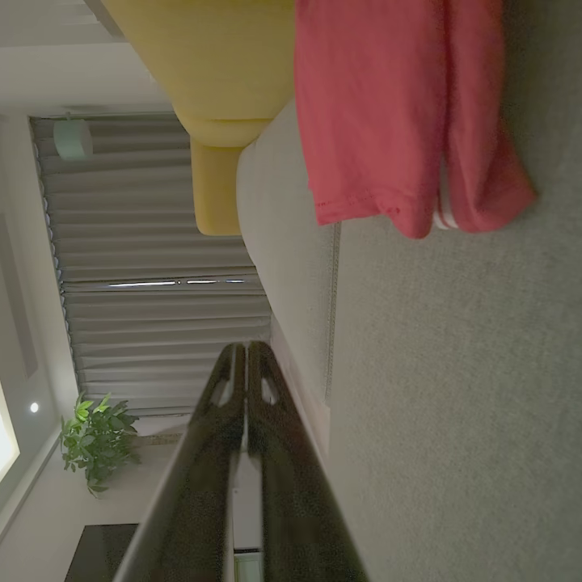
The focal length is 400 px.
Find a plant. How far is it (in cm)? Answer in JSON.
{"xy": [96, 437], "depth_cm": 333.4}
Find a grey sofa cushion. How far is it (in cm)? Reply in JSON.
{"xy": [293, 245], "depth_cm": 68.2}
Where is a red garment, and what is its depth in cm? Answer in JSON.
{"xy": [398, 57], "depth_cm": 15.0}
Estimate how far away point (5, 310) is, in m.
3.38
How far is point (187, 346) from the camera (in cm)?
406.1
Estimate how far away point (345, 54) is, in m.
0.18
